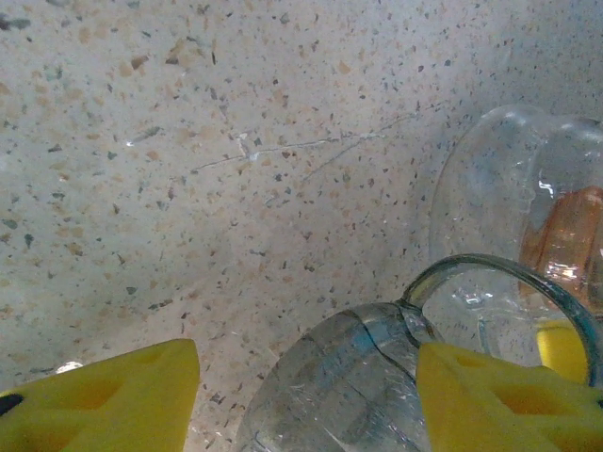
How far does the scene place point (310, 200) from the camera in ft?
0.44

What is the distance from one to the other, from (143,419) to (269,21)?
0.11 meters

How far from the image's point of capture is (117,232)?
0.10 m

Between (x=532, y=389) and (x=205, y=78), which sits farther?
(x=205, y=78)

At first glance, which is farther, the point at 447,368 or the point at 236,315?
the point at 236,315

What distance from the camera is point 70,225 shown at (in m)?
0.09

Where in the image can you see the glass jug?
(339, 395)

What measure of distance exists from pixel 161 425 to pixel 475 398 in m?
0.06

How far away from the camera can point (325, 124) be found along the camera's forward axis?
0.13 metres

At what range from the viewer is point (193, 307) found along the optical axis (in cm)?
11.7

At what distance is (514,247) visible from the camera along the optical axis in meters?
0.23

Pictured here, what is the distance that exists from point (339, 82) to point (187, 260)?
0.269 ft

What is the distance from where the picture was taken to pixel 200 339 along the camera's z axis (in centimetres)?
12.0

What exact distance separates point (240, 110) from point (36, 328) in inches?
3.21

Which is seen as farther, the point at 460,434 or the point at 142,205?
the point at 142,205

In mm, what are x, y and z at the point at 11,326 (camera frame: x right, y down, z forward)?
(-72, 25, 90)

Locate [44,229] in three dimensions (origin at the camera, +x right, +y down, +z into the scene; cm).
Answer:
(-6.4, 0.1, 9.0)

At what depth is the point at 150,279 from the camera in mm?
107
